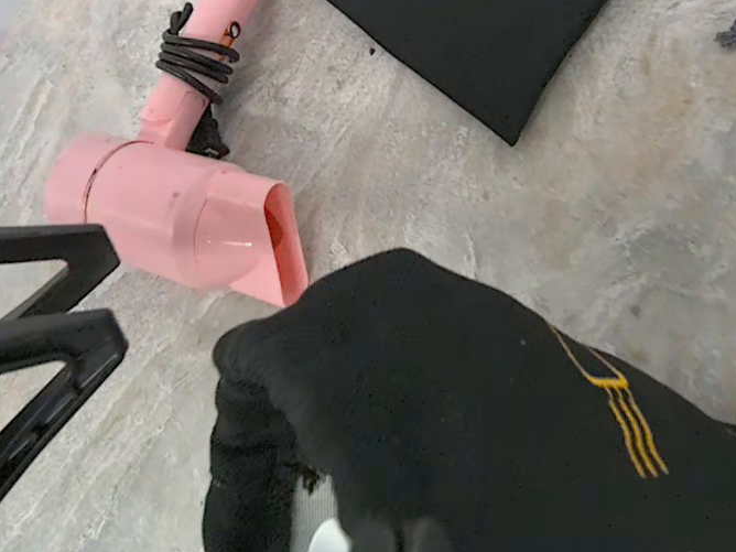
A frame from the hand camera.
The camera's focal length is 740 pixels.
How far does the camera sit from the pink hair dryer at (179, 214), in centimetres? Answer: 39.3 centimetres.
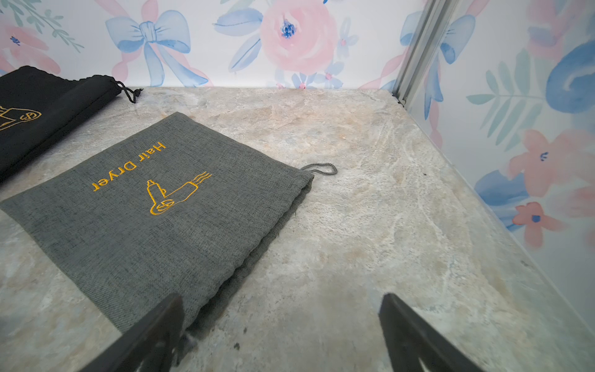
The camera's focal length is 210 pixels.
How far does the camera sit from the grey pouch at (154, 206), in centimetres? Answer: 22.8 centimetres.
